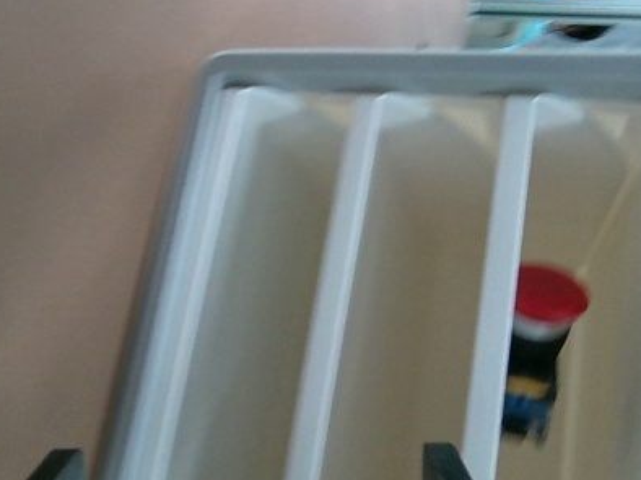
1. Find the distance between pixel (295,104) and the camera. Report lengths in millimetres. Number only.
312
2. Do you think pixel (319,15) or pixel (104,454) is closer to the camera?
pixel (104,454)
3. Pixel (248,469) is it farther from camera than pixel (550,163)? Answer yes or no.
yes
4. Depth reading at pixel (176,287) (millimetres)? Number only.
279
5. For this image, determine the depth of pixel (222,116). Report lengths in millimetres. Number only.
299
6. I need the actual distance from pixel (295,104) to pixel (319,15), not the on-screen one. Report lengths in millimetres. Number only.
190
